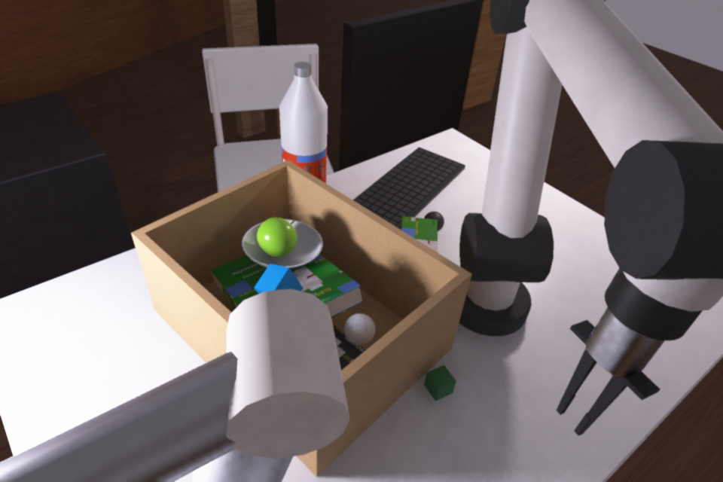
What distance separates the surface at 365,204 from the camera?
Estimated at 3.7 feet.
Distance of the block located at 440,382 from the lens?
Roughly 2.5 feet from the viewpoint.
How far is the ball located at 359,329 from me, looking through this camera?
2.4 feet, roughly.
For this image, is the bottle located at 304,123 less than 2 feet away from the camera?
No
